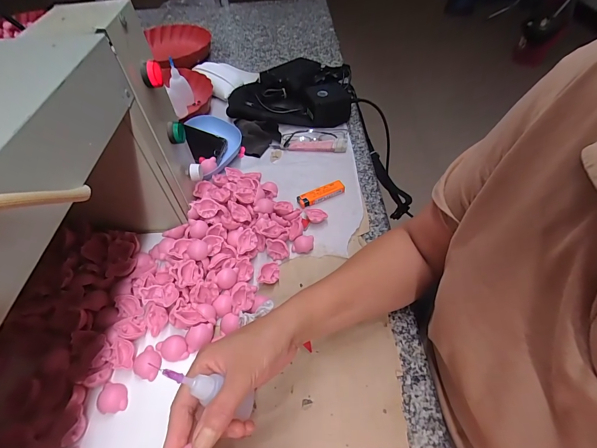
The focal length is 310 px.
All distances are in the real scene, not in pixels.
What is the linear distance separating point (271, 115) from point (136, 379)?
51.9 cm

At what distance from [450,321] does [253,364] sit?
0.595 ft

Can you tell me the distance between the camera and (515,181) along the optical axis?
21.8 cm

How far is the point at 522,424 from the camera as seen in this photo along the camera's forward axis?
0.717 ft

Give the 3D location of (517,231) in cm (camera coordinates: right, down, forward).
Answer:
(15.9, 0.6, 22.1)

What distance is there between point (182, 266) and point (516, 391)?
0.355 metres

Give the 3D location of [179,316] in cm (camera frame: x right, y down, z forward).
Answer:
(-13.9, 10.8, 35.8)

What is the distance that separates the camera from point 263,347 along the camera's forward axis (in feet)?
0.884

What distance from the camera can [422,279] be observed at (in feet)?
1.169

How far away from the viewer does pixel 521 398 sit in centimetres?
22.2

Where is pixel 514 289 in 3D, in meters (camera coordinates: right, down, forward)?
(0.161, 0.049, 0.228)

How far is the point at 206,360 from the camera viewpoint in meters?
0.263

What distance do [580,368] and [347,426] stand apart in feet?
0.706

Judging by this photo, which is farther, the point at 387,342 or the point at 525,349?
the point at 387,342

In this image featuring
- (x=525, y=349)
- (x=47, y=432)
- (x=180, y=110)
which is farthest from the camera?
(x=180, y=110)

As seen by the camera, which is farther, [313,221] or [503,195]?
[313,221]

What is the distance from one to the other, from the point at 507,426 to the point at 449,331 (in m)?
0.077

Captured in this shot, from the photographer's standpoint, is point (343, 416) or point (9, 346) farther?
point (9, 346)

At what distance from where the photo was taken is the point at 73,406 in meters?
0.309

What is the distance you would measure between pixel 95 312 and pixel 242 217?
0.717 ft

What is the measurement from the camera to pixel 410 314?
15.24 inches

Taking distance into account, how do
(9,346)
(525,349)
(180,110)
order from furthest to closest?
(180,110) > (9,346) > (525,349)

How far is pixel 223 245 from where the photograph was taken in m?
0.437
